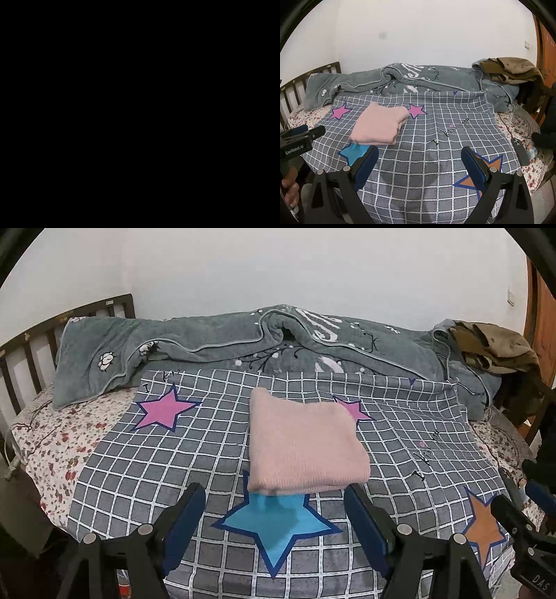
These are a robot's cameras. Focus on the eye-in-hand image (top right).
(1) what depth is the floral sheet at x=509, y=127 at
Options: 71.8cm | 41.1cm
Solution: 41.1cm
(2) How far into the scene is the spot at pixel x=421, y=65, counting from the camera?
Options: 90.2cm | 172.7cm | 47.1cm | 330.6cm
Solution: 90.2cm
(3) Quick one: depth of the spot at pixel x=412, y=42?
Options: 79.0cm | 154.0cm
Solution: 79.0cm
